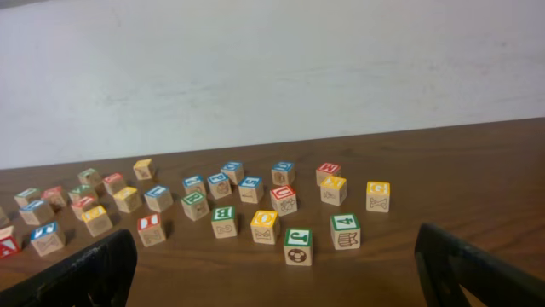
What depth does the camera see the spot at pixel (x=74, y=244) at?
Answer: 0.408 m
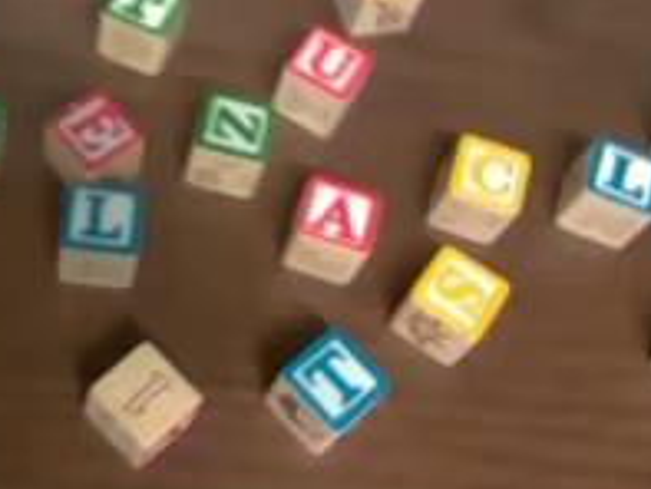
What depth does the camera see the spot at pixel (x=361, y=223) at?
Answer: 0.439 m
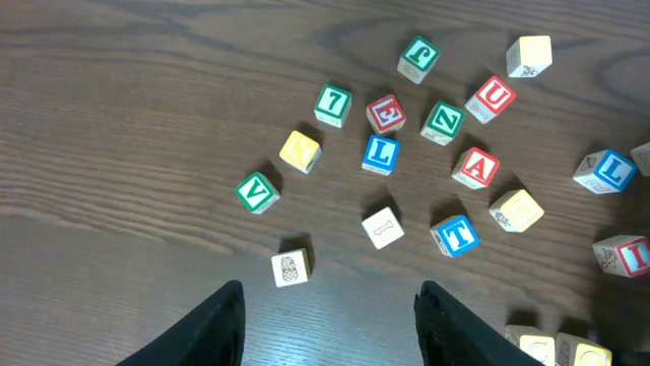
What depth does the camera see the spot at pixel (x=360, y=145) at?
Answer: 0.355 m
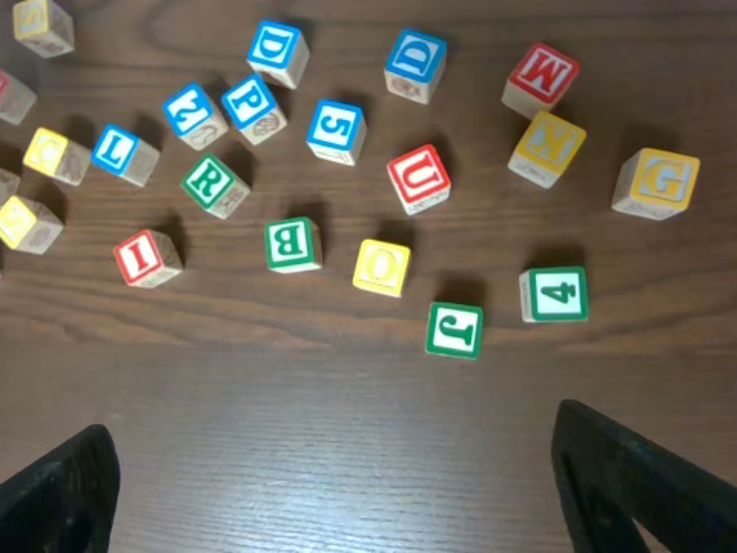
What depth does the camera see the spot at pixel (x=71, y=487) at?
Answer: 0.075 m
